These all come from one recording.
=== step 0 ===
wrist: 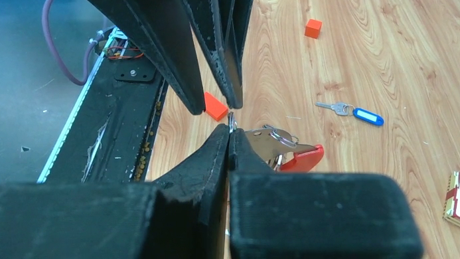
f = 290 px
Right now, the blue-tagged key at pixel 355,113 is 354 mm from the gripper tips.
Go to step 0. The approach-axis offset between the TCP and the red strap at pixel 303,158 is 8 mm.
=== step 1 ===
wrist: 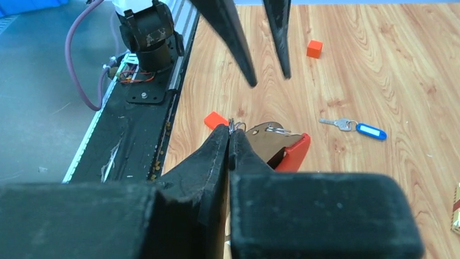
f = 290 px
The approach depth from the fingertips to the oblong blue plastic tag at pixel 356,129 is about 180 mm.
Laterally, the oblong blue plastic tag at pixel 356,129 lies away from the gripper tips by 194 mm to the right.
